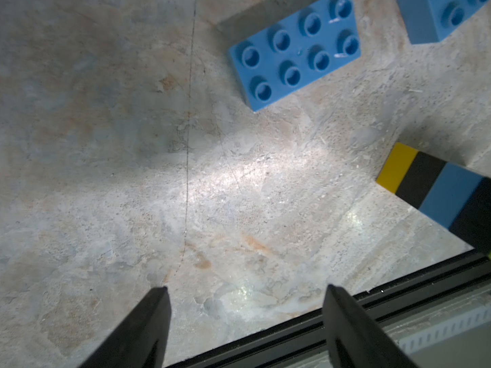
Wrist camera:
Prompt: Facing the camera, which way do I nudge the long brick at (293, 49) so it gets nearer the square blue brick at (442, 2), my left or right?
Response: left

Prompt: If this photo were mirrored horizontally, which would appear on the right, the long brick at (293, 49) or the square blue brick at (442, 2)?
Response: the long brick

